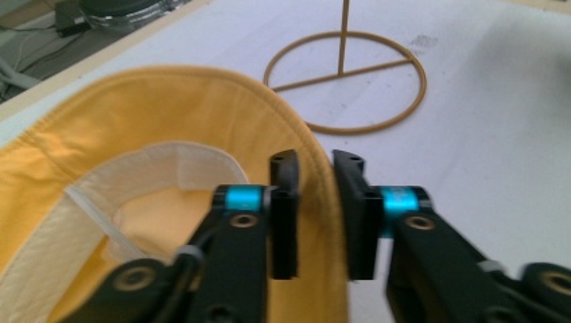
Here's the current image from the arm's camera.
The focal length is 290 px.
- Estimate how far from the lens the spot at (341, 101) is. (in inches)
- 10.9 in.
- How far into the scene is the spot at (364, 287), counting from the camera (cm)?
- 17.9 cm.
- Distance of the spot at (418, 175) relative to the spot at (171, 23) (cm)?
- 37.4 cm.
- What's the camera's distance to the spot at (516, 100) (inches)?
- 10.2 in.
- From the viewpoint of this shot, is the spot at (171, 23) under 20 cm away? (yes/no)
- No.
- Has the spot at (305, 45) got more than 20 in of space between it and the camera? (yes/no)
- No.
